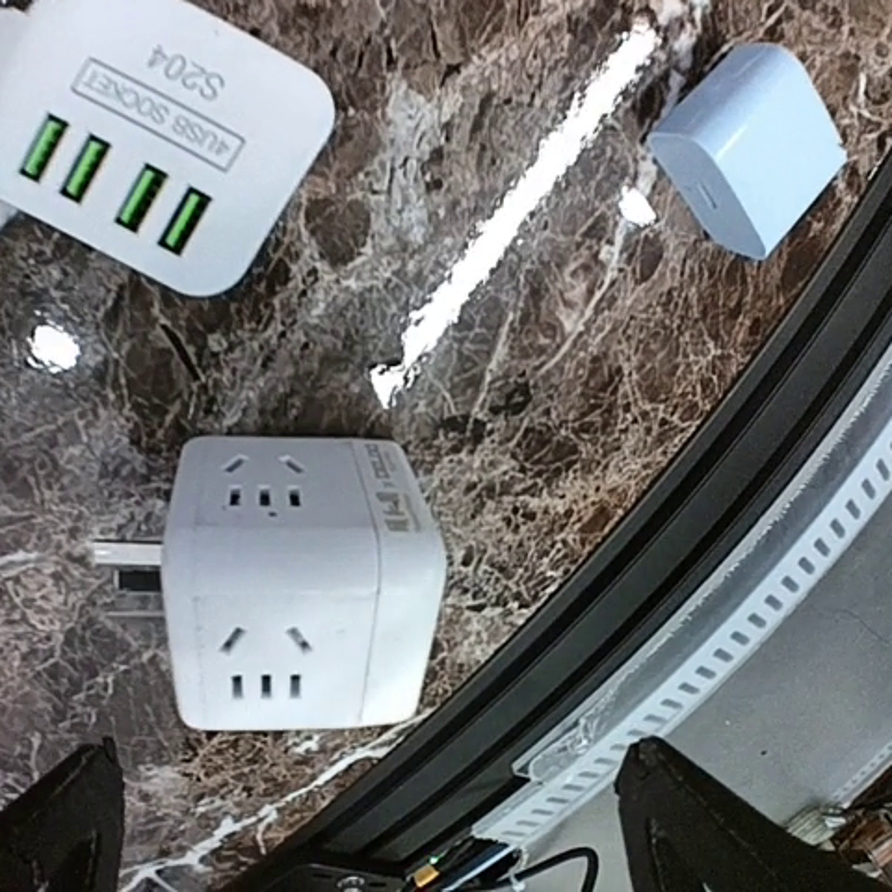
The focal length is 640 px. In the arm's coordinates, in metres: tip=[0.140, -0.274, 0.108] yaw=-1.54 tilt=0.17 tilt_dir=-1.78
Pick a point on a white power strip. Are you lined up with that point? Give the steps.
White power strip: pixel (142, 125)
Where the gripper would land: (344, 629)
Gap right in the picture: about -0.031 m
Gap up in the picture: about 0.098 m
Picture right, in the arm's axes = (cos(yaw), sin(yaw)) = (cos(-1.54), sin(-1.54)) = (0.031, -1.000)
Picture up, in the arm's axes = (-sin(yaw), cos(yaw)) = (1.000, 0.031)
Move = gap right * picture right + gap up * picture up = -0.031 * (0.031, -1.000) + 0.098 * (1.000, 0.031) = (0.097, 0.034) m
Goal = tip + move = (0.140, -0.274) + (0.097, 0.034) = (0.237, -0.240) m
Length of the move = sqrt(0.097^2 + 0.034^2) = 0.103 m
Lined up (within 0.02 m)? 0.103 >= 0.02, so no
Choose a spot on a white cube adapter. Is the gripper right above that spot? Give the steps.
White cube adapter: pixel (301, 575)
Where the gripper would land: (344, 629)
Gap right in the picture: about -0.009 m
Gap up in the picture: about 0.015 m
Picture right, in the arm's axes = (cos(yaw), sin(yaw)) = (cos(-1.54), sin(-1.54)) = (0.031, -1.000)
Picture up, in the arm's axes = (-sin(yaw), cos(yaw)) = (1.000, 0.031)
Move = gap right * picture right + gap up * picture up = -0.009 * (0.031, -1.000) + 0.015 * (1.000, 0.031) = (0.015, 0.009) m
Goal = tip + move = (0.140, -0.274) + (0.015, 0.009) = (0.155, -0.265) m
Length of the move = sqrt(0.015^2 + 0.009^2) = 0.017 m
Lined up (within 0.02 m)? 0.017 < 0.02, so yes
